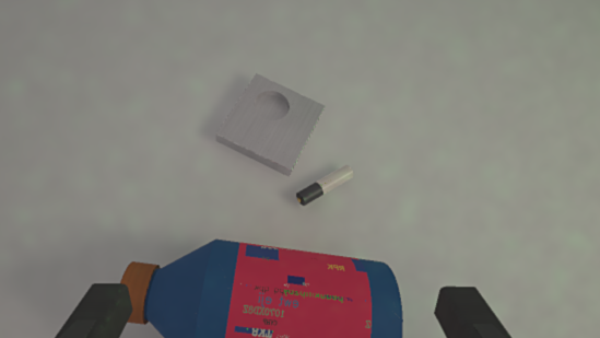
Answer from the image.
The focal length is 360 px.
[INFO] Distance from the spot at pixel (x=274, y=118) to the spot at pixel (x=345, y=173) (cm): 7 cm
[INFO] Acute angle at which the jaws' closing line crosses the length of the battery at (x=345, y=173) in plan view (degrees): 34 degrees
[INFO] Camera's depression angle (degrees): 62 degrees
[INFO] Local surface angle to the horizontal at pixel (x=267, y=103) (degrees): 0 degrees
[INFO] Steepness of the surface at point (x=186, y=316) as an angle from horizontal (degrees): 41 degrees
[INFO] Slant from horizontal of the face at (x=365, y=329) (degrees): 12 degrees
